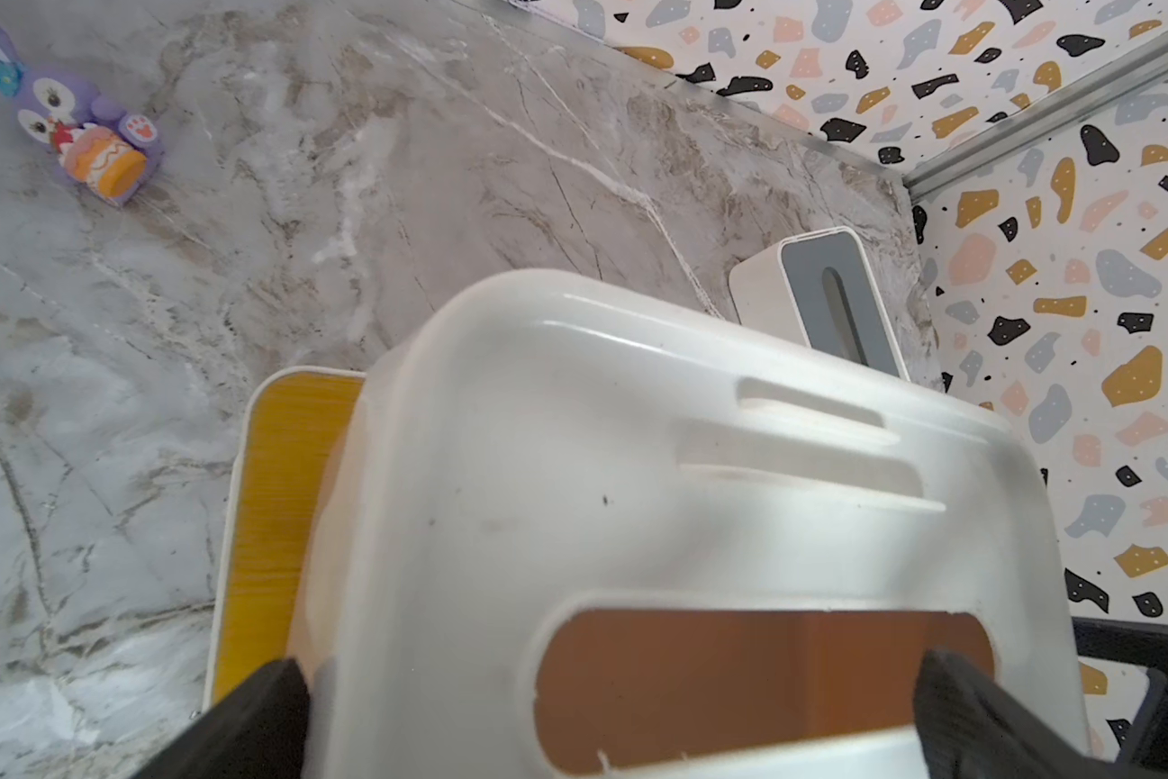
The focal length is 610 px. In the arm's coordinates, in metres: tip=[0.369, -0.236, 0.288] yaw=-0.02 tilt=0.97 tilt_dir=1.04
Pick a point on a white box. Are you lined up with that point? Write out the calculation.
White box: pixel (609, 456)
Going straight down, the gripper lands at: (308, 607)
Offset right in the picture ≈ -0.003 m
Offset up in the picture ≈ 0.034 m
Picture right, in the arm's axes = (cos(yaw), sin(yaw)) = (cos(-0.02), sin(-0.02)) = (1.000, -0.020)
Picture up, in the arm's axes = (-sin(yaw), cos(yaw)) = (0.020, 1.000)
Move = offset right × picture right + offset up × picture up = -0.003 × (1.000, -0.020) + 0.034 × (0.020, 1.000) = (-0.002, 0.034) m
Goal = tip + move = (0.369, -0.236) + (-0.002, 0.034) = (0.367, -0.202) m
Length of the move = √((-0.002)² + 0.034²) = 0.034 m
Lined up (within 0.02 m)? 0.034 ≥ 0.02, so no
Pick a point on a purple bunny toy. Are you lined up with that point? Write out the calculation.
Purple bunny toy: pixel (67, 109)
Going straight down, the gripper lands at: (308, 607)
Offset right in the picture ≈ -0.136 m
Offset up in the picture ≈ 0.204 m
Picture right, in the arm's axes = (cos(yaw), sin(yaw)) = (cos(-0.02), sin(-0.02)) = (1.000, -0.020)
Picture up, in the arm's axes = (-sin(yaw), cos(yaw)) = (0.020, 1.000)
Move = offset right × picture right + offset up × picture up = -0.136 × (1.000, -0.020) + 0.204 × (0.020, 1.000) = (-0.132, 0.207) m
Goal = tip + move = (0.369, -0.236) + (-0.132, 0.207) = (0.237, -0.029) m
Length of the move = √((-0.132)² + 0.207²) = 0.246 m
Lined up (within 0.02 m)? 0.246 ≥ 0.02, so no
